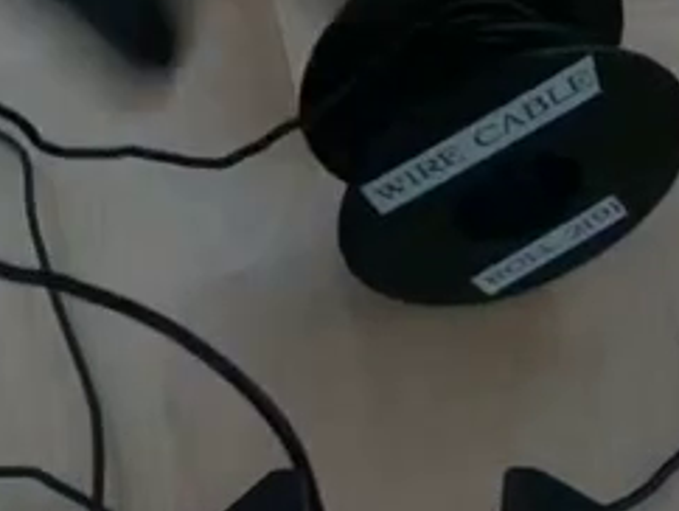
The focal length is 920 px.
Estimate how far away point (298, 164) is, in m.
0.228
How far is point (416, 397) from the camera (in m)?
0.193
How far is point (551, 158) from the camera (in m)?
0.160
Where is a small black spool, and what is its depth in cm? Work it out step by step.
Position in the image: (500, 127)
Endpoints: (343, 200), (618, 41)
Apparent span = sqrt((618 - 343)**2 + (200 - 41)**2) = 318 px
Real span ~ 5.1 cm
Distance = focal length * real span / apparent span = 920 * 5.1 / 318 = 14.8 cm
